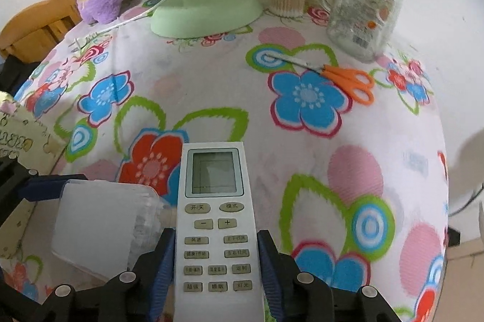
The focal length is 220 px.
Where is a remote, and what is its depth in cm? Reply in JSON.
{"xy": [218, 291], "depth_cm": 9.7}
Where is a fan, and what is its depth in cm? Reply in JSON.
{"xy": [204, 10], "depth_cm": 23.8}
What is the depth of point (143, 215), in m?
0.108
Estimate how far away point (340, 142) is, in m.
0.163
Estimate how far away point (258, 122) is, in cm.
18.0
